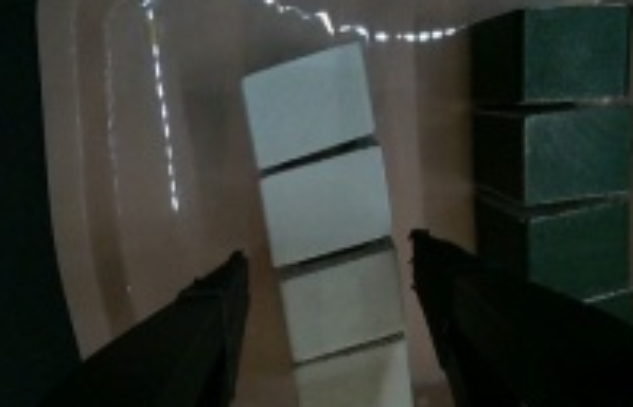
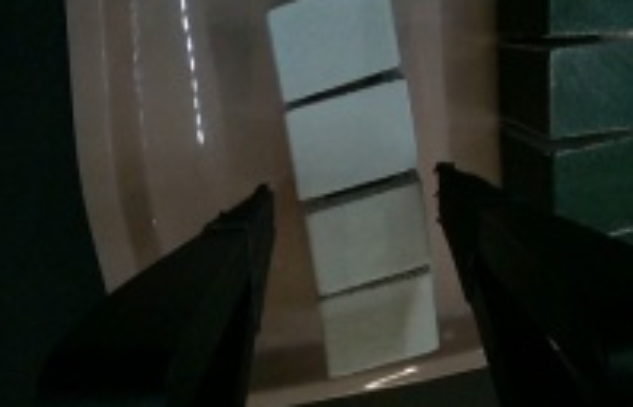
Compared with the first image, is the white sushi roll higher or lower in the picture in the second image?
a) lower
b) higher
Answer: b) higher
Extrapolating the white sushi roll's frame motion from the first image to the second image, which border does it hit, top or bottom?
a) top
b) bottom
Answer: a) top
